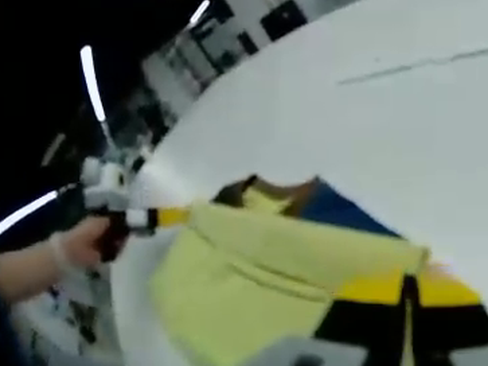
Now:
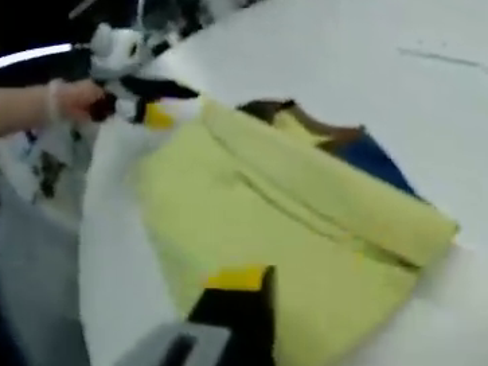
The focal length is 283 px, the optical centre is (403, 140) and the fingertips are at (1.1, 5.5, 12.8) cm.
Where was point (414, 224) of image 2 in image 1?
[381, 261]
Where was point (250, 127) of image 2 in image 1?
[225, 216]
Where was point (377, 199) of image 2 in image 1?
[343, 248]
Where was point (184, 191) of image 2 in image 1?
[191, 297]
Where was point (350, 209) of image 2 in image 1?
[323, 266]
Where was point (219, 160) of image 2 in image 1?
[210, 257]
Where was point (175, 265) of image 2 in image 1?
out of view
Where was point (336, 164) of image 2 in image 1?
[301, 226]
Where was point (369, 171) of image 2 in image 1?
[331, 222]
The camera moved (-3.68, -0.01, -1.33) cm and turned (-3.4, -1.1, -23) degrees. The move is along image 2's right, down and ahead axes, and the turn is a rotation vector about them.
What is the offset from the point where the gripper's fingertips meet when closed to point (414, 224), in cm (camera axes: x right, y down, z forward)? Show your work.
In image 1: (381, 261)
Lens distortion: small
Without the rotation = (381, 261) rotated by (3.4, 1.1, 23) degrees = (346, 225)
Disparity in x = 346 - 414 = -68 px
Pixels from centre = 346 - 403 = -57 px
Depth = (focal length * move right - pixels from centre * move ahead) / disparity = (283 * (-3.68) - (-57) * (-1.33)) / (-68) = (-1041.44 - 75.81) / (-68) = -1117.25 / (-68) = 16.4 cm
Right of the camera ~ 0.7 cm
Down from the camera ~ 5.1 cm
Offset = (right, down, depth) - fingertips = (0.7, 5.1, 16.4) - (1.1, 5.5, 12.8) = (-0.4, -0.4, 3.6) cm
Would the fingertips close on that exact spot? no
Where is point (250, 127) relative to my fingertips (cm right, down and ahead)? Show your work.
In image 1: (225, 216)
Lens distortion: too large to triangulate
Depth ~ 27.1 cm
Right of the camera ~ -16.3 cm
Down from the camera ~ -1.4 cm
Offset = (right, down, depth) - fingertips = (-16.3, -1.4, 27.1) - (1.1, 5.5, 12.8) = (-17.4, -6.9, 14.3) cm
Would the fingertips close on that exact spot? no
